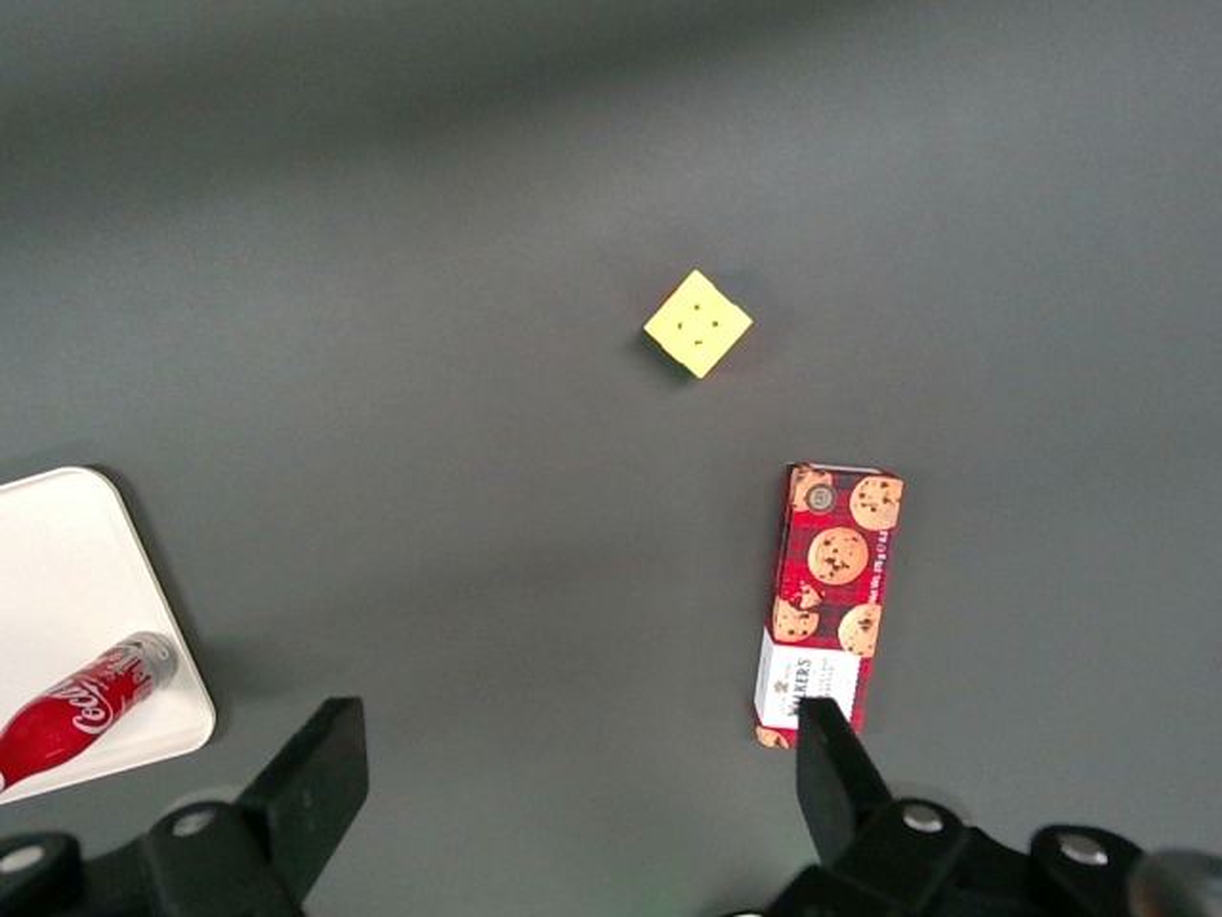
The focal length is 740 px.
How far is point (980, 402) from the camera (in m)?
0.599
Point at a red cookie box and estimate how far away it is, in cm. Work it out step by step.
Location: (831, 602)
Edge pixels: (773, 600), (880, 616)
Size in the image = sqrt((880 - 773)^2 + (616 - 600)^2) = 108 px
Physical size ≈ 8.8 cm
Depth = focal length * physical size / size in the image = 740 * 8.8 / 108 = 60.3 cm
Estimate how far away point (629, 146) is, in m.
0.557
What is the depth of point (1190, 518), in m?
0.622
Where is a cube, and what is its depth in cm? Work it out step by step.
Location: (699, 323)
Edge pixels: (667, 298), (727, 352)
Size in the image = sqrt((727 - 667)^2 + (352 - 298)^2) = 81 px
Physical size ≈ 5.8 cm
Depth = focal length * physical size / size in the image = 740 * 5.8 / 81 = 53.0 cm
